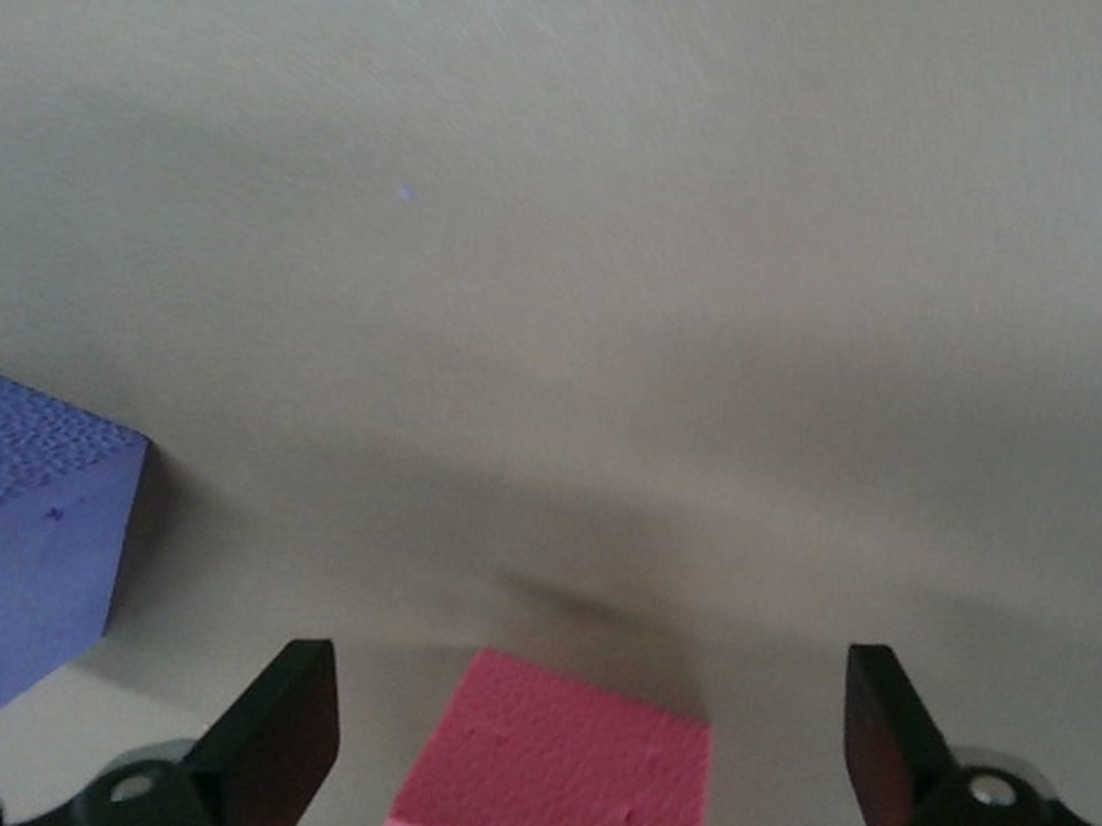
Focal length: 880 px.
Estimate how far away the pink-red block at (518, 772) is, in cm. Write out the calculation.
Real size ≈ 6.5 cm
Opposite edges: (410, 772), (709, 772)
Size in pixels = 709 - 410 = 299 px
Distance = focal length · real size / size in pixels = 880 · 6.5 / 299 = 19.1 cm
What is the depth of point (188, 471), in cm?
21.3
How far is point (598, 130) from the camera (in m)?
0.186
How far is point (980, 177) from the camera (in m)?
0.179
